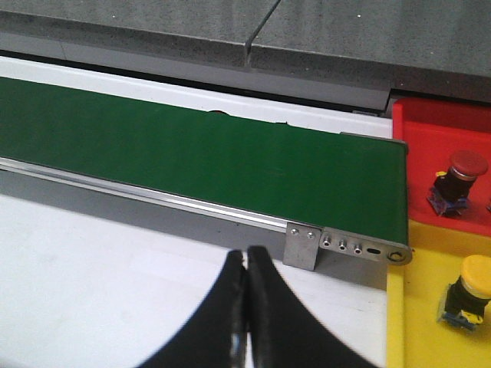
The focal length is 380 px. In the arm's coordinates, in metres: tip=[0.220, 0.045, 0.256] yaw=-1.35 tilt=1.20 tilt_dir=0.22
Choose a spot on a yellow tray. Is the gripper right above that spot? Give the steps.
Yellow tray: at (420, 341)
Spot straight below the gripper: below the picture
Error right in the picture ≈ 0.147 m
Error up in the picture ≈ 0.090 m
Picture right, in the arm's axes = (cos(yaw), sin(yaw)) = (cos(-1.35), sin(-1.35)) = (0.219, -0.976)
Picture up, in the arm's axes = (-sin(yaw), cos(yaw)) = (0.976, 0.219)
Move = error right × picture right + error up × picture up = 0.147 × (0.219, -0.976) + 0.090 × (0.976, 0.219) = (0.120, -0.124) m
New position = tip + move = (0.220, 0.045) + (0.120, -0.124) = (0.340, -0.079) m
Distance to move = √(0.120² + (-0.124)²) = 0.173 m
Lined up (within 0.02 m)? 0.173 ≥ 0.02, so no
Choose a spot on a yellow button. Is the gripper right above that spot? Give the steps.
Yellow button: at (476, 266)
Spot straight below the gripper: below the picture
Error right in the picture ≈ 0.183 m
Error up in the picture ≈ 0.117 m
Picture right, in the arm's axes = (cos(yaw), sin(yaw)) = (cos(-1.35), sin(-1.35)) = (0.219, -0.976)
Picture up, in the arm's axes = (-sin(yaw), cos(yaw)) = (0.976, 0.219)
Move = error right × picture right + error up × picture up = 0.183 × (0.219, -0.976) + 0.117 × (0.976, 0.219) = (0.154, -0.153) m
New position = tip + move = (0.220, 0.045) + (0.154, -0.153) = (0.374, -0.108) m
Distance to move = √(0.154² + (-0.153)²) = 0.217 m
Lined up (within 0.02 m)? 0.217 ≥ 0.02, so no
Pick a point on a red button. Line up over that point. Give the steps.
Red button: at (468, 162)
Spot straight below the gripper: below the picture
Error right in the picture ≈ 0.230 m
Error up in the picture ≈ 0.243 m
Picture right, in the arm's axes = (cos(yaw), sin(yaw)) = (cos(-1.35), sin(-1.35)) = (0.219, -0.976)
Picture up, in the arm's axes = (-sin(yaw), cos(yaw)) = (0.976, 0.219)
Move = error right × picture right + error up × picture up = 0.230 × (0.219, -0.976) + 0.243 × (0.976, 0.219) = (0.288, -0.171) m
New position = tip + move = (0.220, 0.045) + (0.288, -0.171) = (0.508, -0.126) m
Distance to move = √(0.288² + (-0.171)²) = 0.335 m
Lined up already (within 0.02 m)? 0.335 ≥ 0.02, so no
